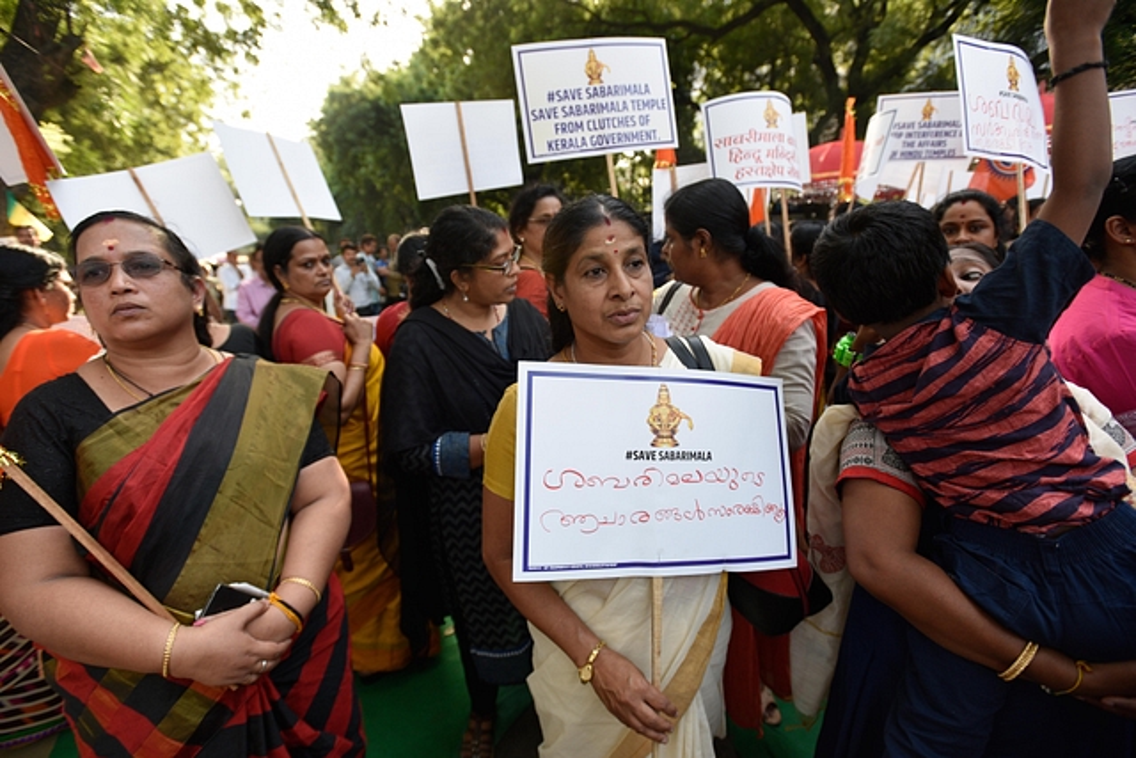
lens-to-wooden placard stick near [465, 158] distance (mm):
2339
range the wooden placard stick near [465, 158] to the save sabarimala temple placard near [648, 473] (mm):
1603
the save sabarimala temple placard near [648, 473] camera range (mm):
1067
